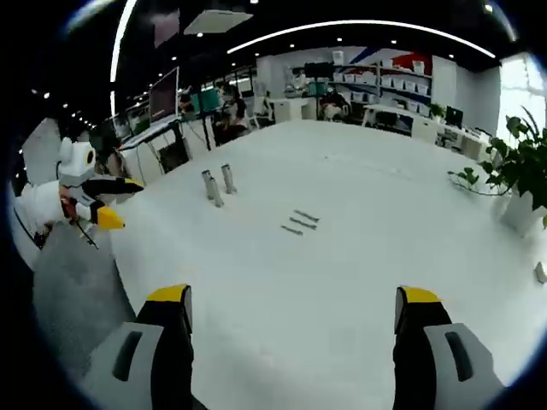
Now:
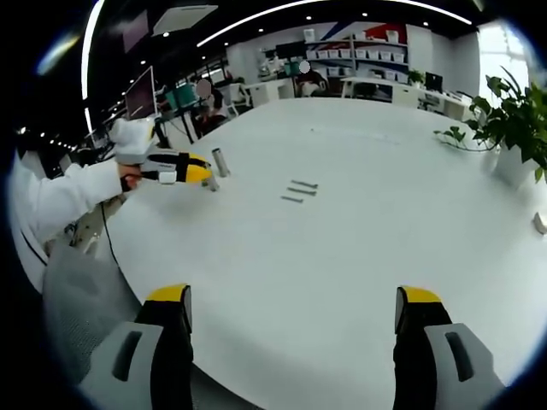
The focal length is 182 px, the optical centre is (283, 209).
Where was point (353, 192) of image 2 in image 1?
[353, 230]
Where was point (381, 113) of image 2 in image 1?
[398, 146]
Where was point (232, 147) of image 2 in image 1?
[242, 164]
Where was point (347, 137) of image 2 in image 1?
[359, 169]
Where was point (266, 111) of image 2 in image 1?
[282, 131]
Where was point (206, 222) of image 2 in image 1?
[204, 237]
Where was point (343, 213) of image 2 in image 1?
[338, 252]
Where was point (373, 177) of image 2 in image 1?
[376, 216]
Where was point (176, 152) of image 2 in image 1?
moved
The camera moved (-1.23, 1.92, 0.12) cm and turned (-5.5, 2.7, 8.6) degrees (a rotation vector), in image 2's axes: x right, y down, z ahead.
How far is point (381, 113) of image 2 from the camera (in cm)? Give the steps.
Same point in image 1: (398, 146)
Lens distortion: too large to triangulate
Depth ≈ 60.6 cm
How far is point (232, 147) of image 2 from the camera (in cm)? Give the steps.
Same point in image 1: (242, 164)
Lens distortion: small
Without the rotation = (242, 164) rotated by (5.5, -2.7, -8.6) degrees = (224, 152)
Shift in x = 224 − 232 = -8 px, too small to triangulate
Depth ≈ 51.6 cm
